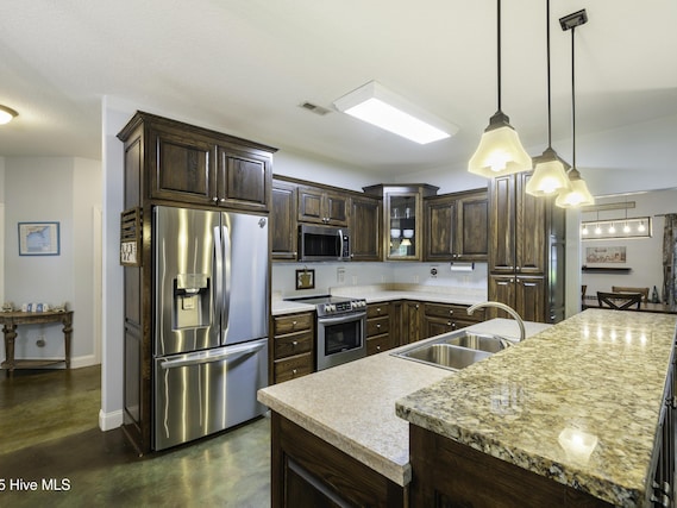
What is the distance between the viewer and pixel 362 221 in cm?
461

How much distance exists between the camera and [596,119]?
3.19 metres

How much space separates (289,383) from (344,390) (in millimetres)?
239

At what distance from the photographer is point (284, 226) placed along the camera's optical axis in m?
3.78

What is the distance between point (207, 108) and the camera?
3.05 meters

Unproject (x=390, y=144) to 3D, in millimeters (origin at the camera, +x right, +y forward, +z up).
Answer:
(601, 3973, 1247)

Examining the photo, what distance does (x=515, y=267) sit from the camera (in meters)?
3.55

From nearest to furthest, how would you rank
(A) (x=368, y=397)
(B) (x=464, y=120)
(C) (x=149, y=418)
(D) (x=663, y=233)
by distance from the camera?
1. (A) (x=368, y=397)
2. (C) (x=149, y=418)
3. (B) (x=464, y=120)
4. (D) (x=663, y=233)

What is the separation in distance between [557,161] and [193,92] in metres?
2.59

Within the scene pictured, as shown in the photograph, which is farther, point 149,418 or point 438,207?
point 438,207

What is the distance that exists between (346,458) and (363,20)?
2.08m

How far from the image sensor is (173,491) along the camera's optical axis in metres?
2.12

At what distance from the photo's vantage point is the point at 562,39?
2.07m

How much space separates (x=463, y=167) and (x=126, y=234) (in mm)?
3991

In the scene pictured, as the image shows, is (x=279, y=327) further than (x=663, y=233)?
No

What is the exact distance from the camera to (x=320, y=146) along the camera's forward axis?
410 centimetres

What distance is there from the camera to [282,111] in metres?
3.09

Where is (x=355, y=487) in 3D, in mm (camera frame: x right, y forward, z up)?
(49, 1013, -677)

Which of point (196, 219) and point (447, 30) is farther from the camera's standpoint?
point (196, 219)

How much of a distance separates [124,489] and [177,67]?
2.73 m

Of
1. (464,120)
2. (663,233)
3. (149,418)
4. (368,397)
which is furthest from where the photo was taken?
(663,233)

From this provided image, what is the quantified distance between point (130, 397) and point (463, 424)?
112 inches

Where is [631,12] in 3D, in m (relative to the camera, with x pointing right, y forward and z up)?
(1.56, 1.84, 1.28)
